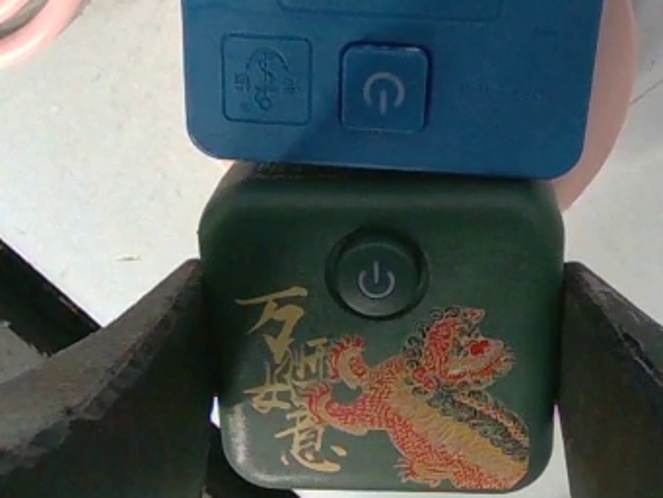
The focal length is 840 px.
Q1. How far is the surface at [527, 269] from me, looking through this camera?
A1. 4.8 in

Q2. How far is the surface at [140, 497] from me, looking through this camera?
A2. 3.9 in

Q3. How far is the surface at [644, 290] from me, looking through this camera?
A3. 9.1 in

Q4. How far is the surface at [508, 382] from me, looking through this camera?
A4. 5.2 in

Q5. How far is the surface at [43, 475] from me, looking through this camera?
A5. 2.9 in

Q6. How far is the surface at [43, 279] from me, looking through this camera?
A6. 10.4 in

